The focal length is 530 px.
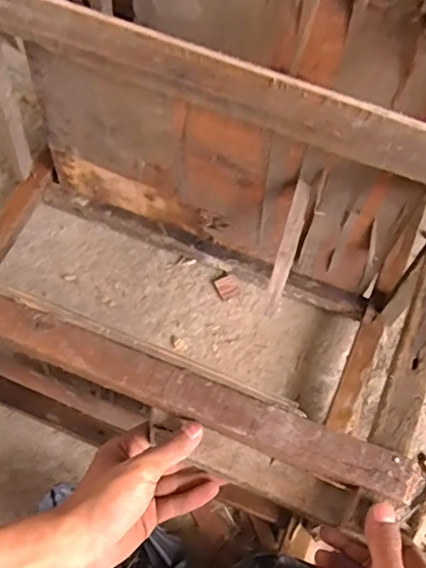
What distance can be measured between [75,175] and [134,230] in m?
0.105

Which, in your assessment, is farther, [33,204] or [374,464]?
[33,204]

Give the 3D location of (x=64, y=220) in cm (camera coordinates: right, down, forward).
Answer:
(-21.6, -8.2, 80.4)

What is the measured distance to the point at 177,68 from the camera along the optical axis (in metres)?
0.574

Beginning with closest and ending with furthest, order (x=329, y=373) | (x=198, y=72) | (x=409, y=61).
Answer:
(x=198, y=72), (x=329, y=373), (x=409, y=61)

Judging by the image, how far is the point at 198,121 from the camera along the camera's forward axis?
0.635 meters

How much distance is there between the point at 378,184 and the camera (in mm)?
603

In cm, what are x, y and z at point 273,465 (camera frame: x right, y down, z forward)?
(4.7, 14.2, 39.0)

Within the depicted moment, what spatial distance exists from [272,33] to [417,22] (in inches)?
7.44

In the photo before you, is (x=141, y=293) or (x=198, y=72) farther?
(x=141, y=293)

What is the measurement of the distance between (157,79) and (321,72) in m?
0.334

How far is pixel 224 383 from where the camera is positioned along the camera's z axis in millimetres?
399

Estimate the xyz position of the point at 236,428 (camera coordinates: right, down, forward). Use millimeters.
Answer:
(17, 108, 378)

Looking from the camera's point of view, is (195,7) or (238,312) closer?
(238,312)

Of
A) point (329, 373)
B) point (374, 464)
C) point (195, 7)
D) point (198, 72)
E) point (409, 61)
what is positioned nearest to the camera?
point (374, 464)

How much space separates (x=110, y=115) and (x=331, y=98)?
25.9cm

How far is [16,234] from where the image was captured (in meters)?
0.774

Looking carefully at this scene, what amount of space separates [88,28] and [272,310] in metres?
0.336

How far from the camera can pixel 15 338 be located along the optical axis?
0.407 metres

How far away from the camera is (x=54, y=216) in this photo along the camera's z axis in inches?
31.67

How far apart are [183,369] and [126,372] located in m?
0.044

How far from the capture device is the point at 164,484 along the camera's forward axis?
15.82 inches

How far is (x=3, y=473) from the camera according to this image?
23.53 inches
